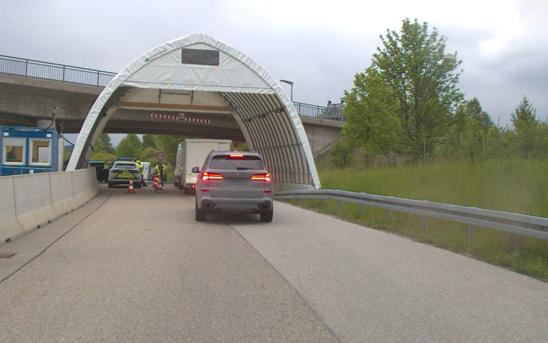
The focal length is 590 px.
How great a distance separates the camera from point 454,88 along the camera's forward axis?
4046 centimetres

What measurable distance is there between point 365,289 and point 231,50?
19638 millimetres

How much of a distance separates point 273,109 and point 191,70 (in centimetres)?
549

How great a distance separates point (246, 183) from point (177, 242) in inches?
150

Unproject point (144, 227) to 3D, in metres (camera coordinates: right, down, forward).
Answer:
(-2.94, 1.20, 13.39)

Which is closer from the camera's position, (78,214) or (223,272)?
(223,272)

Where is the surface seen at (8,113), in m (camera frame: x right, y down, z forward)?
(-20.01, -4.13, 43.93)

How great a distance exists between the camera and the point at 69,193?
1780cm

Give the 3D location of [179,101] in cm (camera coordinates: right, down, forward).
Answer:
(-559, -394, 3484)

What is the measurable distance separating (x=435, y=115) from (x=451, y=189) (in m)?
25.8

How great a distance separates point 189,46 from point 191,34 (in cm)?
47

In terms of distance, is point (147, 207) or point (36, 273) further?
point (147, 207)

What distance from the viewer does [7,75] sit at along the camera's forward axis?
130 feet

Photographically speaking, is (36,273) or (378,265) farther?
(378,265)

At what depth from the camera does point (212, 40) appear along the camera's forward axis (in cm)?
2521

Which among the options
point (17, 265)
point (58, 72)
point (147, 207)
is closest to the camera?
point (17, 265)

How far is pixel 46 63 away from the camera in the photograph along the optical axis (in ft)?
127

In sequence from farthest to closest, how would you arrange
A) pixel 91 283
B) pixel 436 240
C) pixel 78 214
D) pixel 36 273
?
pixel 78 214 → pixel 436 240 → pixel 36 273 → pixel 91 283

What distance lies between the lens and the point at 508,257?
9.26m

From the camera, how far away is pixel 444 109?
1627 inches

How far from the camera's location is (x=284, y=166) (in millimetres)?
31158

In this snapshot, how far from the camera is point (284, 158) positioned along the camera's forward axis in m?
30.8

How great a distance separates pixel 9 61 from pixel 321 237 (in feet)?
104
